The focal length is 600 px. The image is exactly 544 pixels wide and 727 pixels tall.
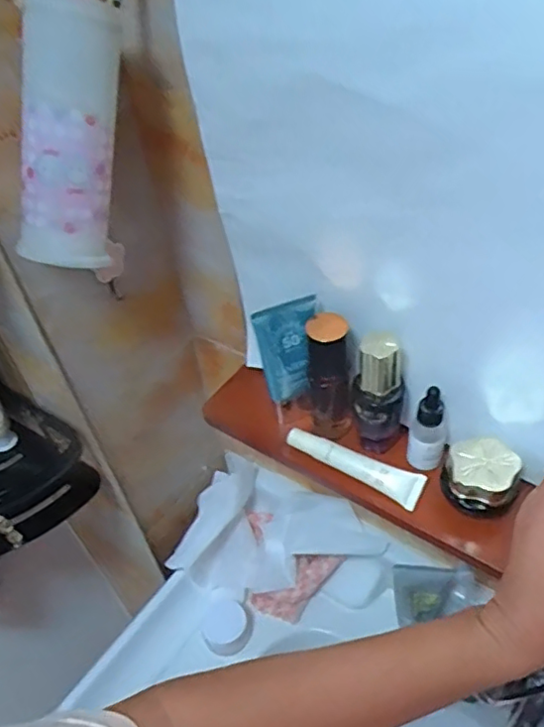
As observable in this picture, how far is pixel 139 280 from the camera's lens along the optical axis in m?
0.560

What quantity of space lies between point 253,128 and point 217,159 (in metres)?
0.047

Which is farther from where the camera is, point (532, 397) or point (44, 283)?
point (44, 283)

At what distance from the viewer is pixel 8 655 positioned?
78.8cm

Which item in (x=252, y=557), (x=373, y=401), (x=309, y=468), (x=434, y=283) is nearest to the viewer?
(x=434, y=283)

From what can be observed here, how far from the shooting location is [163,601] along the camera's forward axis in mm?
687

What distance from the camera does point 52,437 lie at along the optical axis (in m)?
0.654

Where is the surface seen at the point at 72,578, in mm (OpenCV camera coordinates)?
(-269, 291, 804)

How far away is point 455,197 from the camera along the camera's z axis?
355 mm

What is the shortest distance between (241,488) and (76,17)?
49.1 cm

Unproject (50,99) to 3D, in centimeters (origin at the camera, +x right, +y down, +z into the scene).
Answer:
(-13.4, -15.8, 38.3)

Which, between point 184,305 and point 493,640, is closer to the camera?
point 493,640

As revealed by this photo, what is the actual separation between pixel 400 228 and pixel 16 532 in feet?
1.462

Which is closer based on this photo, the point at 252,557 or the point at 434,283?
the point at 434,283

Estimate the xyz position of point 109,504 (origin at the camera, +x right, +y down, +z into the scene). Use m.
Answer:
(-0.182, 0.158, 0.671)

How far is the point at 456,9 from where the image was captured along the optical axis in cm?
30.5

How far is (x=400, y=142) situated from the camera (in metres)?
0.350

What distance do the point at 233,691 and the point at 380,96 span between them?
0.350 metres

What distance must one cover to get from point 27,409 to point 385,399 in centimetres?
37.2

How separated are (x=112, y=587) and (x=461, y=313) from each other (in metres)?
0.658

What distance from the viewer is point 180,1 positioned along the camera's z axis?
36.6cm

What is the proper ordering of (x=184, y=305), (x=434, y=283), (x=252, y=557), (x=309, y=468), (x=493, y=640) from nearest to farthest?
(x=493, y=640) → (x=434, y=283) → (x=309, y=468) → (x=184, y=305) → (x=252, y=557)

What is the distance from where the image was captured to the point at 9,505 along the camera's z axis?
0.548 meters
